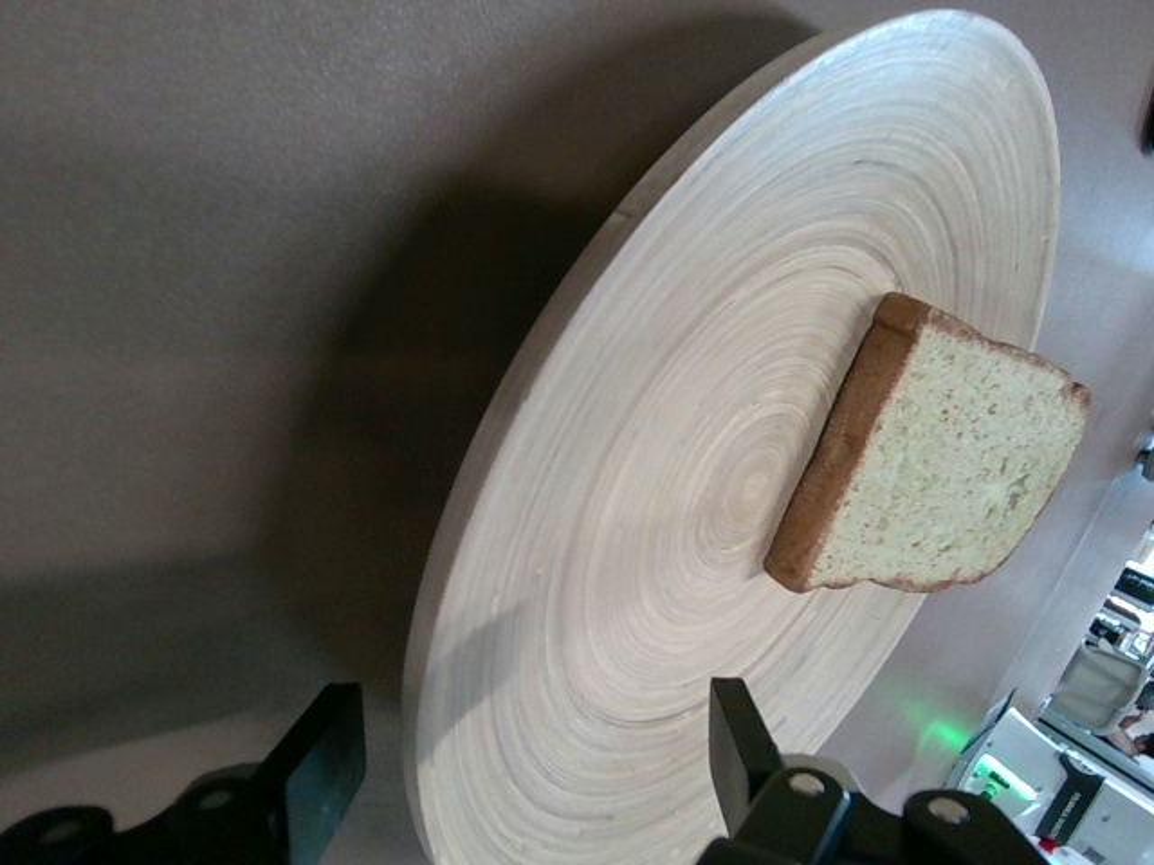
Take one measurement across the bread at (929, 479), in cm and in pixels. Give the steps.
Actual span ≈ 10.6 cm
Endpoints: (881, 584), (994, 340)
Span in the image = sqrt((994 - 881)^2 + (584 - 340)^2) = 269 px
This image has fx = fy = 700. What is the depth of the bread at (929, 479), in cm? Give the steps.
Depth = focal length * actual span / span in the image = 700 * 10.6 / 269 = 27.6 cm
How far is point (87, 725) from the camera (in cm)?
13.7
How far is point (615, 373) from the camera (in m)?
0.156
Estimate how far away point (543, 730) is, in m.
0.201
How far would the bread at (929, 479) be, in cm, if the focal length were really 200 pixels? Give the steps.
Depth = focal length * actual span / span in the image = 200 * 10.6 / 269 = 7.9 cm
